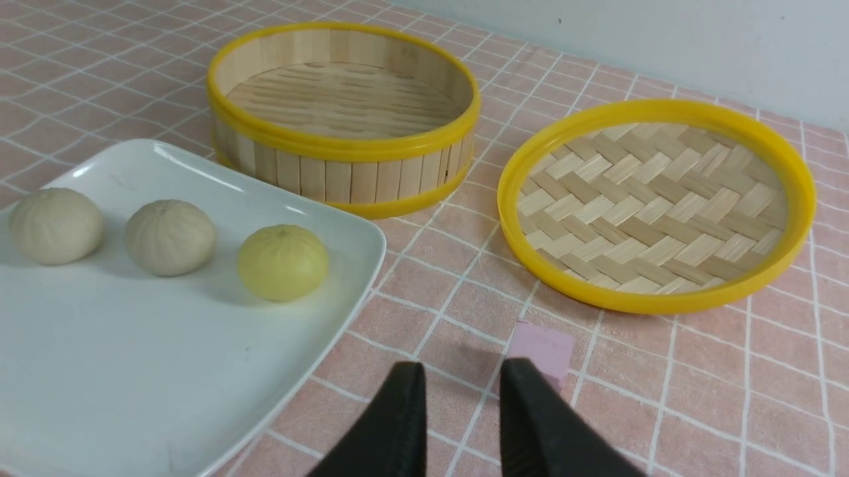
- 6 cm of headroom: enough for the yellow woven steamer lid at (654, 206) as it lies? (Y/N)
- N
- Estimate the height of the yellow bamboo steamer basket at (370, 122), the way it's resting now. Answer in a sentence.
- The yellow bamboo steamer basket at (370, 122) stands 6.5 cm high.
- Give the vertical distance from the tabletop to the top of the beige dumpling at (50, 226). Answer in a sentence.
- Measured up from the tabletop, the highest point of the beige dumpling at (50, 226) is at 4.5 cm.
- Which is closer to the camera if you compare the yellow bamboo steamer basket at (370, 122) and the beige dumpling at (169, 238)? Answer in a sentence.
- In the comparison between the yellow bamboo steamer basket at (370, 122) and the beige dumpling at (169, 238), the closer to the camera is the beige dumpling.
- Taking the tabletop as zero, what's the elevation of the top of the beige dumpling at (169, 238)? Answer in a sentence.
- The top of the beige dumpling at (169, 238) is 4.6 cm above the tabletop.
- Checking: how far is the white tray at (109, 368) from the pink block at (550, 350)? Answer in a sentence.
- The distance separating the white tray at (109, 368) and the pink block at (550, 350) is roughly 24.5 cm.
